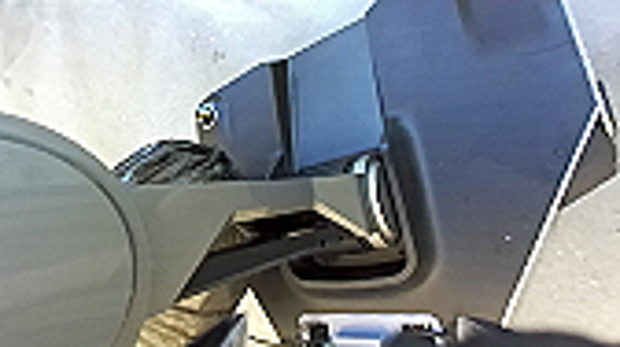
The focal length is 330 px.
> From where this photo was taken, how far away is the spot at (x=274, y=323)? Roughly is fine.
57 centimeters.
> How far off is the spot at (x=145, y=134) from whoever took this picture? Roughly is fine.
126 centimeters.
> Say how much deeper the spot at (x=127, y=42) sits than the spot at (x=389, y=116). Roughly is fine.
83 centimeters.
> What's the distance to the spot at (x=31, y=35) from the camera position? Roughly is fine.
177 centimeters.
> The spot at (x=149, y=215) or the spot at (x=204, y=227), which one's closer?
The spot at (x=149, y=215).
